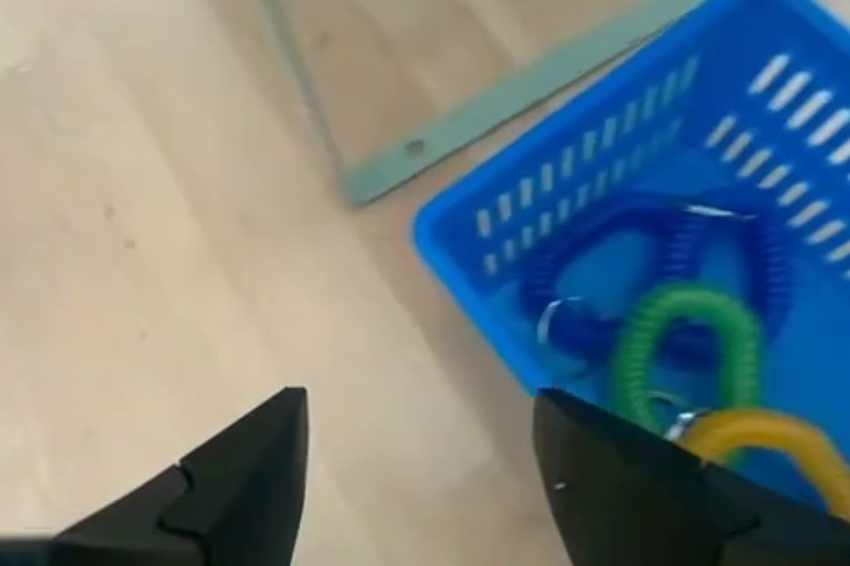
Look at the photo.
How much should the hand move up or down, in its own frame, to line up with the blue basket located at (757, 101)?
You'd move 2.1 inches up.

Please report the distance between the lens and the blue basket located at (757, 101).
Roughly 6.5 inches.

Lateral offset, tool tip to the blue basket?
That's 3.8 inches right.

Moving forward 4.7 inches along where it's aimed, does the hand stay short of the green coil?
No

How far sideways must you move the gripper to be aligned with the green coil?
2.8 inches right or so.

